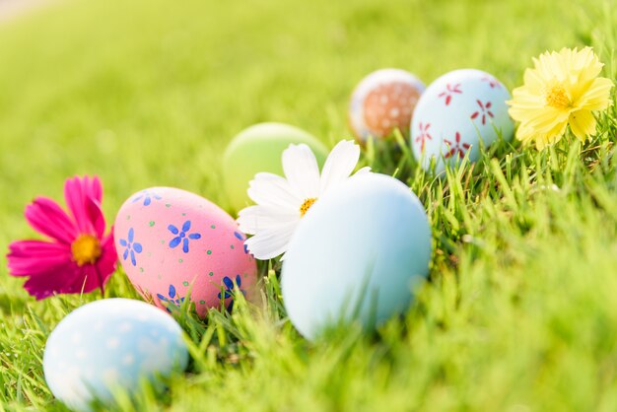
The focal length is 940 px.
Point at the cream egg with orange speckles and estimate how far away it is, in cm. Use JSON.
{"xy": [383, 103], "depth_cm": 43.4}
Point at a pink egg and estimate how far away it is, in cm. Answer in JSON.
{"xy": [182, 249], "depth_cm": 35.2}
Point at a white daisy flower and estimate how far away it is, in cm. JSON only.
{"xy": [292, 195], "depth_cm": 36.9}
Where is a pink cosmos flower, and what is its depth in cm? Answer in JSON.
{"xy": [66, 243], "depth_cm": 39.4}
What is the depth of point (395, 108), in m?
0.431
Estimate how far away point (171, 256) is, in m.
0.352
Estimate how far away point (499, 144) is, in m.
0.380
